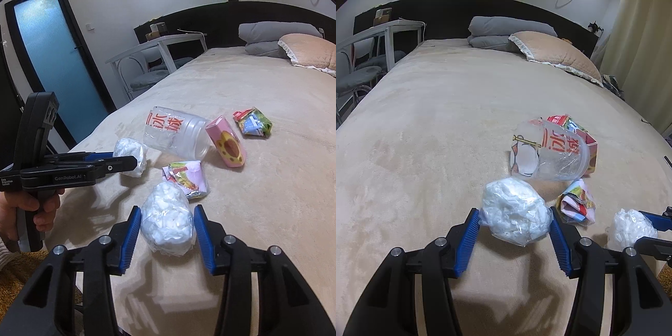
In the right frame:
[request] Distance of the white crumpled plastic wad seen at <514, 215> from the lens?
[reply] I'd say 10.1 cm.
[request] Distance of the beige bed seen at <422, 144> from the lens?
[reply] I'd say 17.9 cm.
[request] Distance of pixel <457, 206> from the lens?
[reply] I'd say 14.3 cm.
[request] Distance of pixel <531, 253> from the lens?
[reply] I'd say 12.7 cm.
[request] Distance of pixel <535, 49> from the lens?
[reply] I'd say 72.4 cm.
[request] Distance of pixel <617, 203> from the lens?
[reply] I'd say 19.0 cm.
